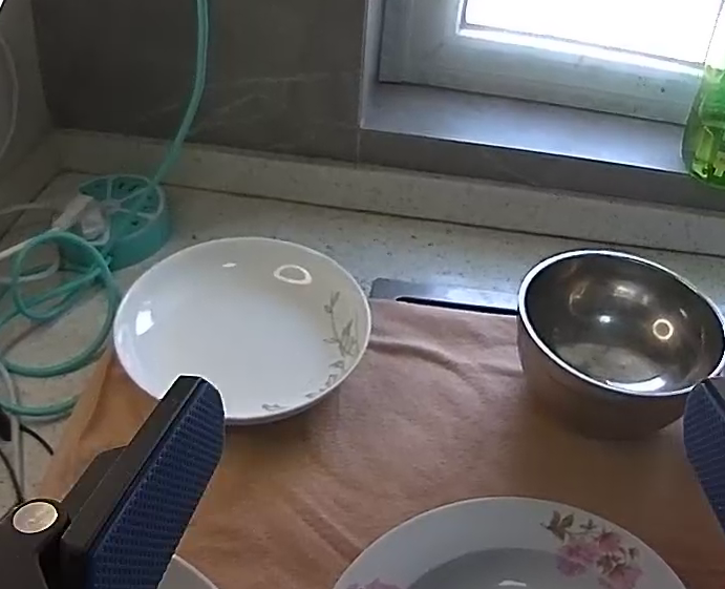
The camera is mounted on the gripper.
Depth estimate for pixel (308, 538), please. Give it in mm. Digits only.
Answer: 355
For pixel (341, 489) and pixel (319, 143), which is farther from the camera?
Answer: pixel (319, 143)
What depth does the camera see pixel (33, 244) at? Give it in mm. Digits only.
Answer: 458
At what distance from the camera does pixel (339, 50) appear? Give it in mm. Digits only.
Answer: 548
Please identify which of pixel (579, 277) and pixel (183, 446) is nearest the camera.
Answer: pixel (183, 446)
